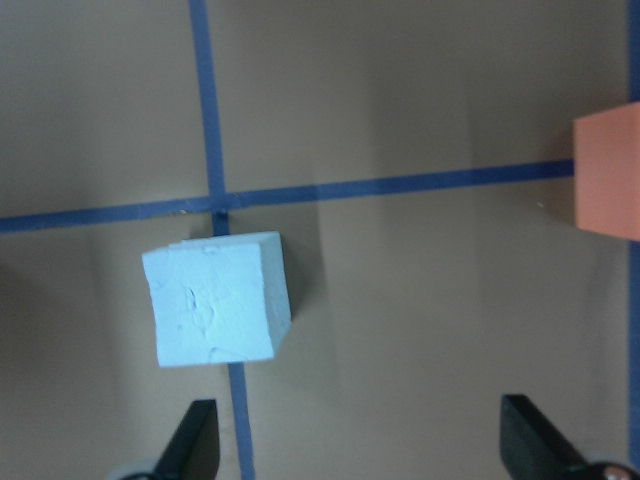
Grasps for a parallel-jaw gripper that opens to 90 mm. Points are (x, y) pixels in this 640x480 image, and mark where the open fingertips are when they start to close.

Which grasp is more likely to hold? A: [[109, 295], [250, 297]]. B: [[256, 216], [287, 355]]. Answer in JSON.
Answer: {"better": "B", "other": "finger_hits_object"}

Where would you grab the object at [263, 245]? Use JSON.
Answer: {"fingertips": [[222, 365], [231, 215]]}

